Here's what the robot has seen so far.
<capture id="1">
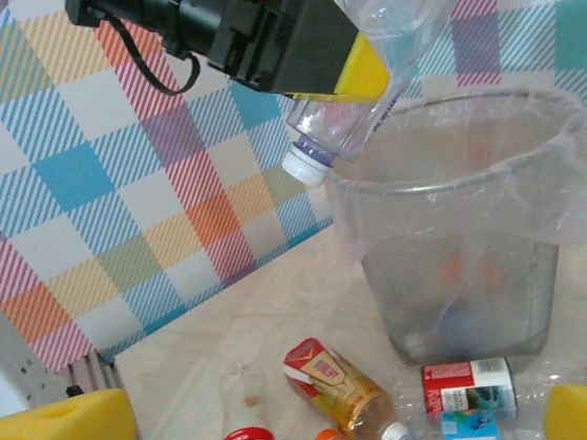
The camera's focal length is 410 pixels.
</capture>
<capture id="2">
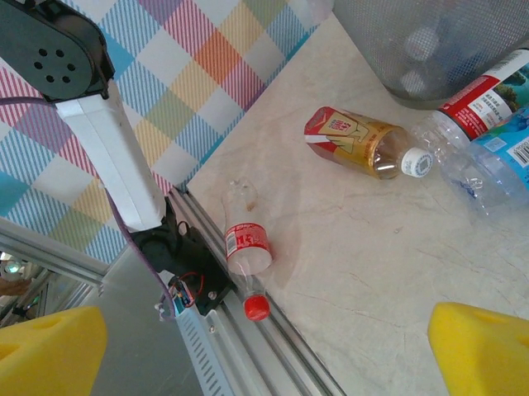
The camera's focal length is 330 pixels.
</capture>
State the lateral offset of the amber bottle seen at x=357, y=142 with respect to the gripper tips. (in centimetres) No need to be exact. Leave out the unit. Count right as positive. 11
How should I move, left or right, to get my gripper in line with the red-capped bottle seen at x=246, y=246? left
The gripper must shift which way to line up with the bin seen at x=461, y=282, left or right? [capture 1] right
